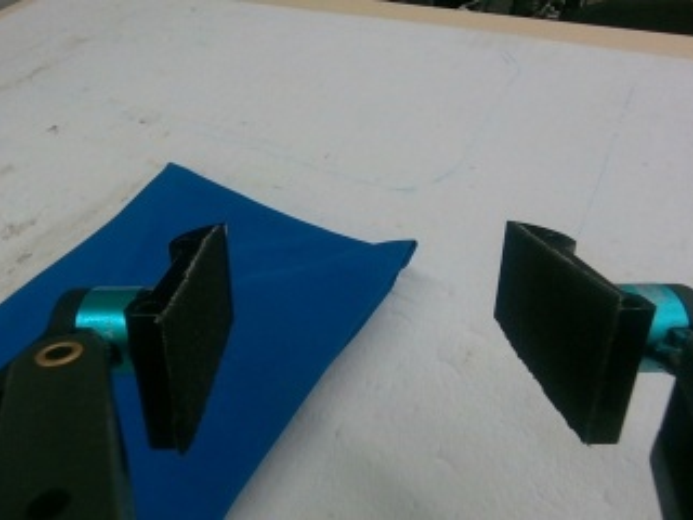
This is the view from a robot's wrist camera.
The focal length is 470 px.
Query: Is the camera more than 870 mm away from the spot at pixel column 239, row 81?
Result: No.
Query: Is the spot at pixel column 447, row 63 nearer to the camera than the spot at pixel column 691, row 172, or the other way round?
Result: The spot at pixel column 691, row 172.
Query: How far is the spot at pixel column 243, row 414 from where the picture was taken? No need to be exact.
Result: 177 mm.
